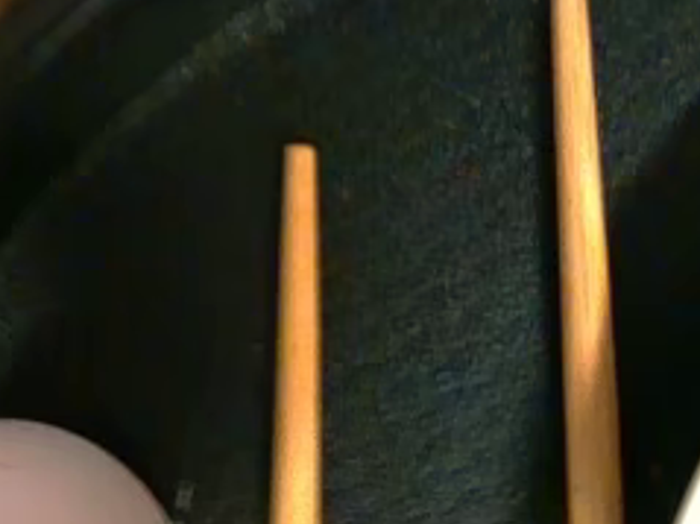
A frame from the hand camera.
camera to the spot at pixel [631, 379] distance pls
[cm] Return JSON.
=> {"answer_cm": 13.6}
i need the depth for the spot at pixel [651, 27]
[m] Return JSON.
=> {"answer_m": 0.135}
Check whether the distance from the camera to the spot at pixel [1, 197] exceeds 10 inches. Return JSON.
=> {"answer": false}
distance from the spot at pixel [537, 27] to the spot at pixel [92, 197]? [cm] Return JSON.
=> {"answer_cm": 6.9}
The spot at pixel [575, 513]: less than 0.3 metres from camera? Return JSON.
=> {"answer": true}
